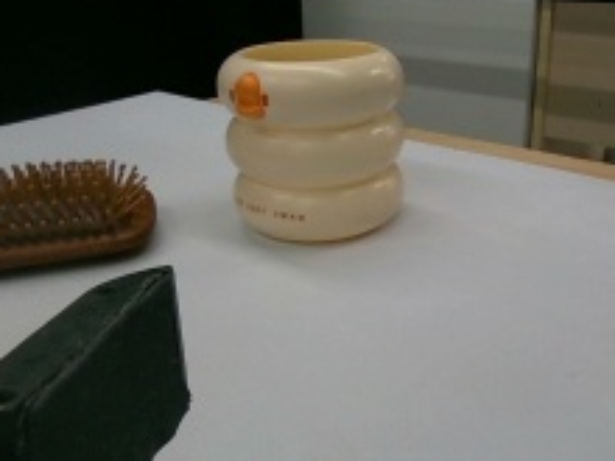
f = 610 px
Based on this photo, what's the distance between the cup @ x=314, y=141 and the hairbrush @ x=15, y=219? 170 mm
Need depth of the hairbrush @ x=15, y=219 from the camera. 356 mm
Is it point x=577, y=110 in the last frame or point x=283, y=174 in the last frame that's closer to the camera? point x=283, y=174 in the last frame
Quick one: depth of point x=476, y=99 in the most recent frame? 1552 mm
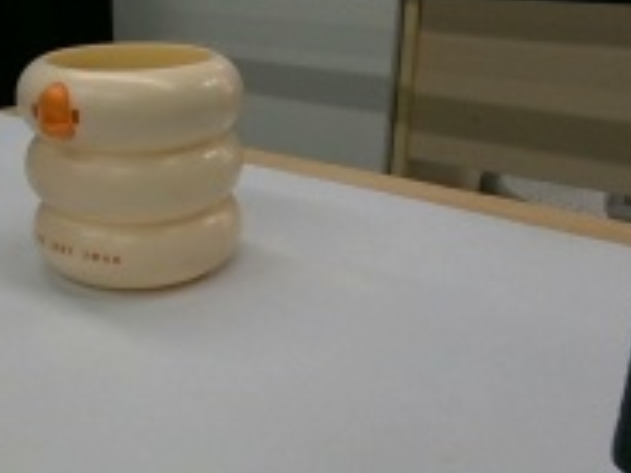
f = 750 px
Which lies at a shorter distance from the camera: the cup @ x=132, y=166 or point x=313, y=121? the cup @ x=132, y=166
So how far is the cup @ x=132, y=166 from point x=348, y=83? 1310 mm
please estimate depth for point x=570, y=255 406 mm
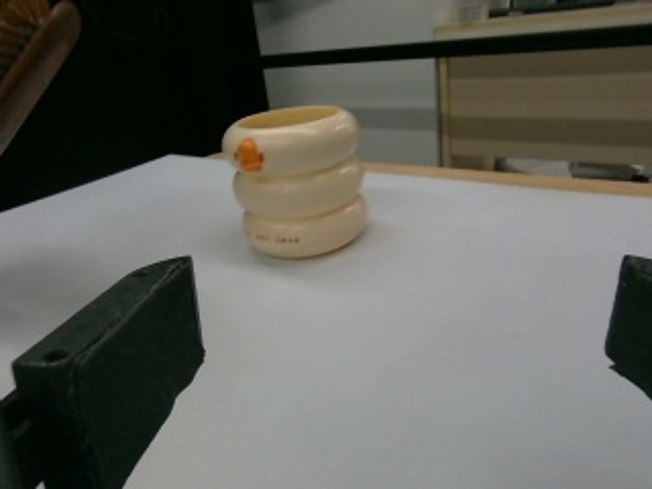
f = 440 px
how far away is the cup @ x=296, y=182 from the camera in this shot 316 mm
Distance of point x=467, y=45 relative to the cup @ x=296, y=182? 931 mm
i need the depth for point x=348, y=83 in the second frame 1586 mm
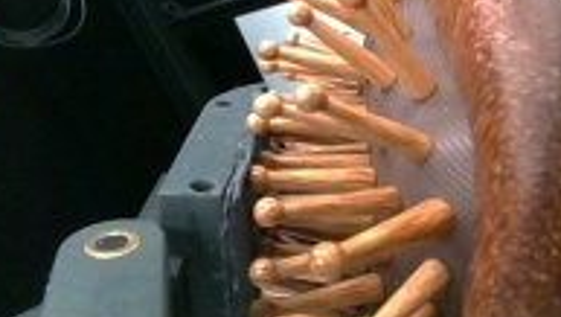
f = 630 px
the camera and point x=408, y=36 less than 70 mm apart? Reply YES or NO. NO
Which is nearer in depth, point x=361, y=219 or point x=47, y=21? point x=361, y=219
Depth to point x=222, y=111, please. 116 mm
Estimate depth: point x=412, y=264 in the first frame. 325 mm
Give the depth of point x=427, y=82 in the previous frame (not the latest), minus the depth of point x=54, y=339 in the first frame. 1366 mm
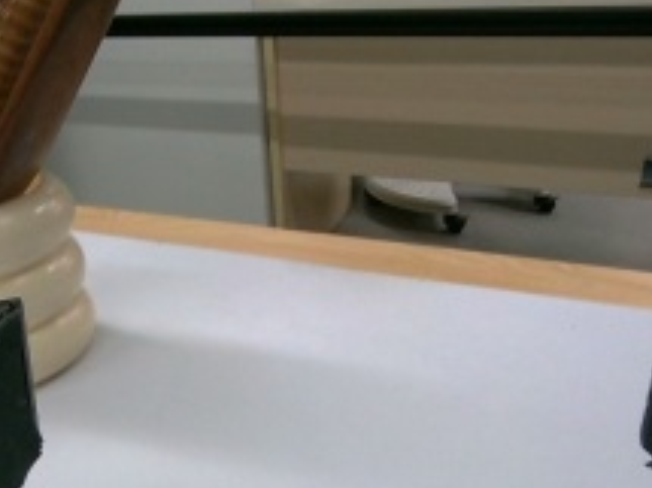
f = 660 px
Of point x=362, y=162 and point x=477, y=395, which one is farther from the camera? point x=362, y=162
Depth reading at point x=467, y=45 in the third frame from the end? 1050 mm
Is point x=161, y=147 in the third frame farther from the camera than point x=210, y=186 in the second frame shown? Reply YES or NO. YES
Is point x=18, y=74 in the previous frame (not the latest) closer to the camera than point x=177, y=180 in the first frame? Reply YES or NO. NO
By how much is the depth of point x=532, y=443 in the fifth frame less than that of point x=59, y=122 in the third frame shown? 1036 mm
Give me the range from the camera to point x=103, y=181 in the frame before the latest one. 1474 mm
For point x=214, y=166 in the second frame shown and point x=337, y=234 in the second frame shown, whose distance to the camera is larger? point x=337, y=234 in the second frame shown
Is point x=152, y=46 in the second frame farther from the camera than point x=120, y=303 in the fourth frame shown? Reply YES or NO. YES
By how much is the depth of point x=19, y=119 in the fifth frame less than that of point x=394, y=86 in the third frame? 1232 mm
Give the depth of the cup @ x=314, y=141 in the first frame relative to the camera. 324 mm
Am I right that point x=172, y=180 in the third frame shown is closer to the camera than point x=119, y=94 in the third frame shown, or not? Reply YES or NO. YES
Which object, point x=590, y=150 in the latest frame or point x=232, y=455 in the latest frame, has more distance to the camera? point x=590, y=150 in the latest frame
